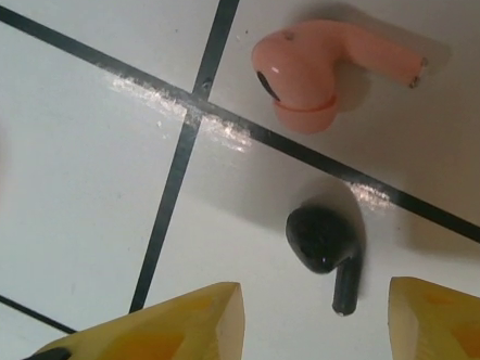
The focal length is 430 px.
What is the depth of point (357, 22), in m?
0.08
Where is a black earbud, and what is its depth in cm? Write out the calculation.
Location: (323, 240)
Edge pixels: (310, 270), (358, 237)
Span in the image = √((358 - 310)² + (270 - 237)²) = 58 px
Actual span ≈ 1.4 cm
Depth = focal length × actual span / span in the image = 430 × 1.4 / 58 = 10.4 cm
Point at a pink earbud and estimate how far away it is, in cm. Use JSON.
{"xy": [294, 59], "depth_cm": 7.7}
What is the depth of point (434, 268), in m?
0.10
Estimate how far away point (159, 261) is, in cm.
12.2
